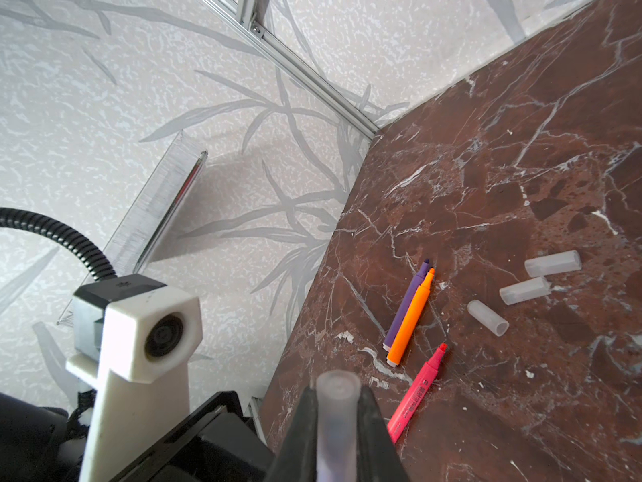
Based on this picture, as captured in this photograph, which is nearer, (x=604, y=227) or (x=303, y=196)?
(x=604, y=227)

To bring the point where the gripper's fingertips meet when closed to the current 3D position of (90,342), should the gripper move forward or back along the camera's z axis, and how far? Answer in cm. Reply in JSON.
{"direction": "forward", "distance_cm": 2.4}

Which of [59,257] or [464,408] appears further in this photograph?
[59,257]

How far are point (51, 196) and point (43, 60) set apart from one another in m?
0.230

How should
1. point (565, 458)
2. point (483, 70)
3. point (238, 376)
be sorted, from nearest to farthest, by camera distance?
point (565, 458) → point (483, 70) → point (238, 376)

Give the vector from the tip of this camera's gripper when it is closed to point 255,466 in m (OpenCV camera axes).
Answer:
(-0.032, 0.043, 0.028)

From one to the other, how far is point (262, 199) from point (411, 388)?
517 mm

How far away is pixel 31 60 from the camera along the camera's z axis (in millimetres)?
512

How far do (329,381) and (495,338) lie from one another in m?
0.231

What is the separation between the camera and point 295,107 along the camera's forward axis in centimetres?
70.2

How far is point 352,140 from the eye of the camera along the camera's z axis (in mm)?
767

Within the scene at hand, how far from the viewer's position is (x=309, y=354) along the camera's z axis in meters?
0.528

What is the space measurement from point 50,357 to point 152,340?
619 mm

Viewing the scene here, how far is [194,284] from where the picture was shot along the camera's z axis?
61.9 cm

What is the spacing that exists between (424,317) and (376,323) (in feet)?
0.289

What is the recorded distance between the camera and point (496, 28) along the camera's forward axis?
425mm

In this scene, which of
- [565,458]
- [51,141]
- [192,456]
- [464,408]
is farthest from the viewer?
[51,141]

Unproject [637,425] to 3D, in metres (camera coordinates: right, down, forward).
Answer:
(0.193, 0.105, 0.154)

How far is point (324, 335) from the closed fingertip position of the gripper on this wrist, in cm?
42.7

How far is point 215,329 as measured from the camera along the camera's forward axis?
63.7 centimetres

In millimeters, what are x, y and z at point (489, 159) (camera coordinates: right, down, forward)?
(221, -100, 346)

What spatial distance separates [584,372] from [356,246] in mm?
393

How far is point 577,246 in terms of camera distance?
0.221m

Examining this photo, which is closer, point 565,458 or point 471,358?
point 565,458

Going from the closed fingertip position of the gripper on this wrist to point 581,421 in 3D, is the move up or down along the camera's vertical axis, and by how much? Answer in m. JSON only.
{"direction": "down", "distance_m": 0.064}

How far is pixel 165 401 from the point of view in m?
0.139

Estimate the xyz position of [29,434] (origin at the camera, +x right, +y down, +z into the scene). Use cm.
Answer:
(-15.1, 9.4, 14.7)
